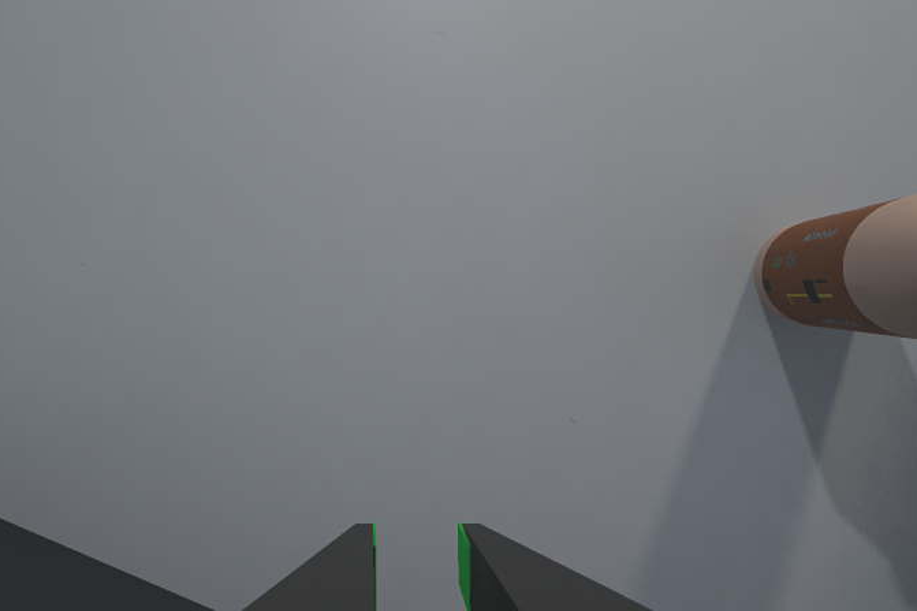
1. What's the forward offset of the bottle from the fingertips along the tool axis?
approx. 12.5 centimetres
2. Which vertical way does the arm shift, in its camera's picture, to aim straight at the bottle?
up
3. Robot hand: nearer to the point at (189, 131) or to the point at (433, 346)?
the point at (433, 346)
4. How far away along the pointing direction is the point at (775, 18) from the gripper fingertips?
approx. 25.4 centimetres
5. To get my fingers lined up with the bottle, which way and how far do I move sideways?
right by 19.6 centimetres
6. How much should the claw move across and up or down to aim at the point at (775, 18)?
right by 24.0 centimetres; up by 23.1 centimetres
